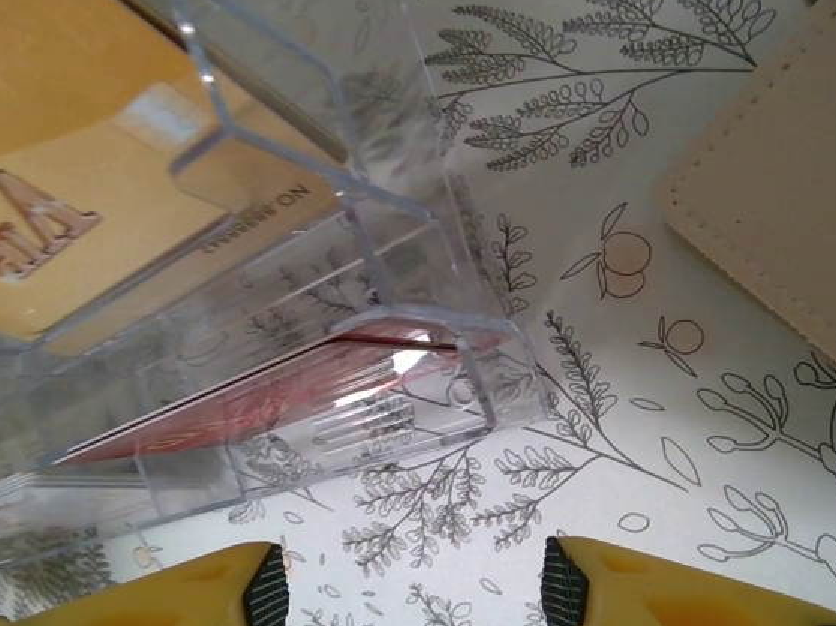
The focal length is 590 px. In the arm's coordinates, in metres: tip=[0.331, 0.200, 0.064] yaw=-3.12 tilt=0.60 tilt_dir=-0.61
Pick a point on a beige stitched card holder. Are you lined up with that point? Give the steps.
Beige stitched card holder: at (800, 193)
Where the gripper would land, going straight down: (515, 474)
Error right in the picture ~ 0.053 m
Error up in the picture ~ 0.059 m
Picture right, in the arm's axes = (cos(yaw), sin(yaw)) = (cos(-3.12), sin(-3.12)) = (-1.000, -0.022)
Picture up, in the arm's axes = (-sin(yaw), cos(yaw)) = (0.022, -1.000)
Move = error right * picture right + error up * picture up = 0.053 * (-1.000, -0.022) + 0.059 * (0.022, -1.000) = (-0.052, -0.060) m
Goal = tip + move = (0.331, 0.200) + (-0.052, -0.060) = (0.279, 0.140) m
Distance to move = sqrt((-0.052)**2 + (-0.060)**2) = 0.079 m
Lined up (within 0.02 m)? 0.079 >= 0.02, so no
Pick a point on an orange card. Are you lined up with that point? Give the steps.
Orange card: at (45, 163)
Where the gripper would land, going straight down: (515, 474)
Error right in the picture ~ -0.044 m
Error up in the picture ~ 0.063 m
Picture right, in the arm's axes = (cos(yaw), sin(yaw)) = (cos(-3.12), sin(-3.12)) = (-1.000, -0.022)
Picture up, in the arm's axes = (-sin(yaw), cos(yaw)) = (0.022, -1.000)
Move = error right * picture right + error up * picture up = -0.044 * (-1.000, -0.022) + 0.063 * (0.022, -1.000) = (0.045, -0.062) m
Goal = tip + move = (0.331, 0.200) + (0.045, -0.062) = (0.376, 0.138) m
Distance to move = sqrt(0.045**2 + (-0.062)**2) = 0.077 m
Lined up (within 0.02 m)? 0.077 >= 0.02, so no
